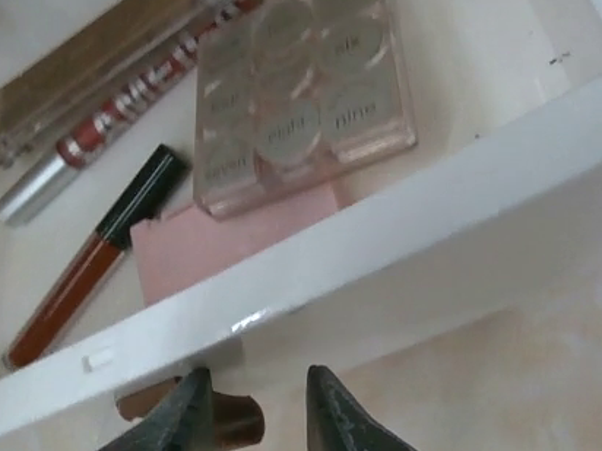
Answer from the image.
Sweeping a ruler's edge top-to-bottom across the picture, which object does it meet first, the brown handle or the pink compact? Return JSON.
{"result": "the pink compact"}

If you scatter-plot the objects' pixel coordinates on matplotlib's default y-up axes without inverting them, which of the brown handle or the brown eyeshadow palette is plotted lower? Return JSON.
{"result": "the brown eyeshadow palette"}

